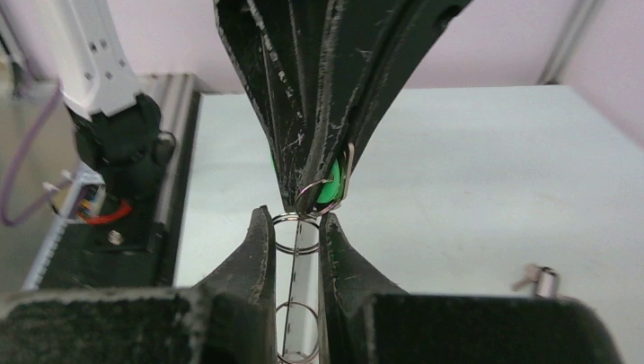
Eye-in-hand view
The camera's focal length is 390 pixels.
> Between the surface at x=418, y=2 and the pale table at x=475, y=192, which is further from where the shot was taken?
The pale table at x=475, y=192.
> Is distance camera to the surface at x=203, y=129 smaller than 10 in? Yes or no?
No.
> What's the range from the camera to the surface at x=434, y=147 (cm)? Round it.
61 cm.
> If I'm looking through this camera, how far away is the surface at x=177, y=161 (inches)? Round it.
21 in.
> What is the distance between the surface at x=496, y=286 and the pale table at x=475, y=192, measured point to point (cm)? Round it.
15 cm.
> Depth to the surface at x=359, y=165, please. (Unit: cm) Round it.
57 cm.
